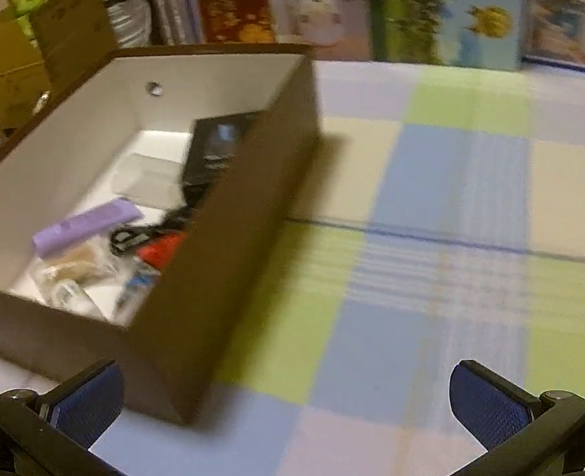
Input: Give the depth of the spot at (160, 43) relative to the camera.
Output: 165.3 cm
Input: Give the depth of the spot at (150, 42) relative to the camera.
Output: 165.8 cm
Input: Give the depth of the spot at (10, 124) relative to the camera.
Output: 113.9 cm
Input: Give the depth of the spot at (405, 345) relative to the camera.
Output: 34.0 cm
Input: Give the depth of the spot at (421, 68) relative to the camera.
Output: 62.0 cm
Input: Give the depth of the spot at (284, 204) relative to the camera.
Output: 43.6 cm
